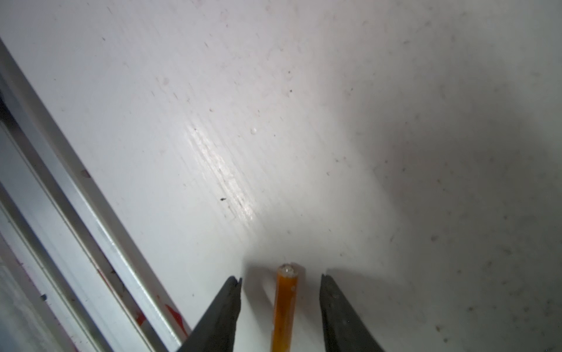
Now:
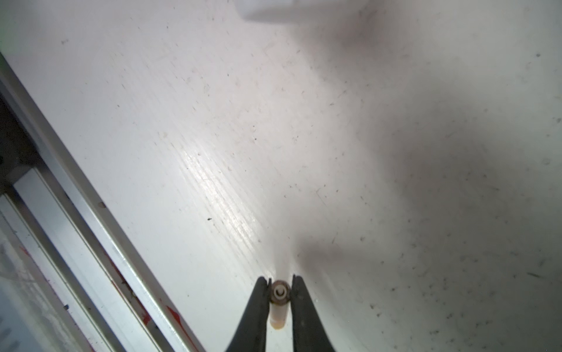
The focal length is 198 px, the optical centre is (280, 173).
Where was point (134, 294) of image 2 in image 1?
[126, 288]
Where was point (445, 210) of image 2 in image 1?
out of view
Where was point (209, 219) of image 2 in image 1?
[223, 199]
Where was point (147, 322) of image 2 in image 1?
[142, 322]
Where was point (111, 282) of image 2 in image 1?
[97, 270]
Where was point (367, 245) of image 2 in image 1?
[439, 247]
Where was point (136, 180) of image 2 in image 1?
[128, 142]
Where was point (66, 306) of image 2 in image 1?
[43, 296]
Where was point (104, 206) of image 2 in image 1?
[87, 175]
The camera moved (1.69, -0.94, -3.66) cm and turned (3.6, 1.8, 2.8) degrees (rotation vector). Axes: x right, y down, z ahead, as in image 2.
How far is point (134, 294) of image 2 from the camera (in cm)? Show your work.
Same point in image 1: (126, 288)
Lens distortion: small, but non-square pixels can throw off triangulation
Estimated depth ≈ 14.1 cm
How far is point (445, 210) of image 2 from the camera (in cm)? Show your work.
Same point in image 1: out of view, so can't triangulate
Estimated depth ≈ 12.7 cm
